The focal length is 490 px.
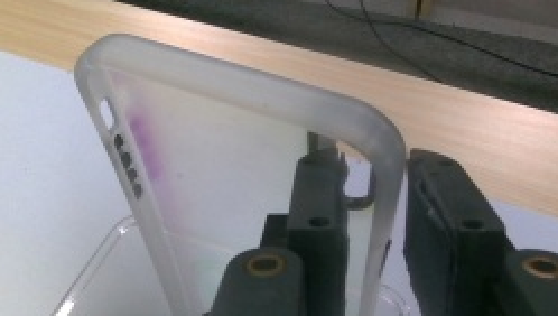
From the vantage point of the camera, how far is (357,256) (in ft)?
0.35

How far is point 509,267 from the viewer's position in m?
0.07

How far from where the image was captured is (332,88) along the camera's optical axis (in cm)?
33.7

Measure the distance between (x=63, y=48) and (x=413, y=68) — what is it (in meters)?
1.10

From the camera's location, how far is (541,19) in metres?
1.42

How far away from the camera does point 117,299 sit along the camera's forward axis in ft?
0.74

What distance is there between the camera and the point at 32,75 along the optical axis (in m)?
0.33

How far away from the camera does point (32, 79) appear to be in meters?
0.32

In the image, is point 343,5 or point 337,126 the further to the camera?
point 343,5

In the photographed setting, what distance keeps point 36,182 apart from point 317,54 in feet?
0.66

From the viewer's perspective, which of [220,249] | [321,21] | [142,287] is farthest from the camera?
[321,21]

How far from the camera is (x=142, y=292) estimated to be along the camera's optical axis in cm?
22.7

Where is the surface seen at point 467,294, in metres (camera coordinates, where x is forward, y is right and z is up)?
(0.074, 0.030, -0.022)

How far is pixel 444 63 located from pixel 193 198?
1.33 metres

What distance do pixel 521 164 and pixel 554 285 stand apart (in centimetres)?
24.9

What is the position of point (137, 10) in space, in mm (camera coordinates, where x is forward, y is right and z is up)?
(408, -113, 120)

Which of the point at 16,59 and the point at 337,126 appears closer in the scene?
the point at 337,126

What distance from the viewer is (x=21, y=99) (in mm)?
313

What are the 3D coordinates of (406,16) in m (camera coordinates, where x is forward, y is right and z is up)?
(1.464, 0.395, 0.434)

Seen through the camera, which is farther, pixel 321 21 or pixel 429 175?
pixel 321 21

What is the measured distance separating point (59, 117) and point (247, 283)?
0.27 meters

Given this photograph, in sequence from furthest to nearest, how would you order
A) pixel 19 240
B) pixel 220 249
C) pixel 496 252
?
pixel 19 240, pixel 220 249, pixel 496 252
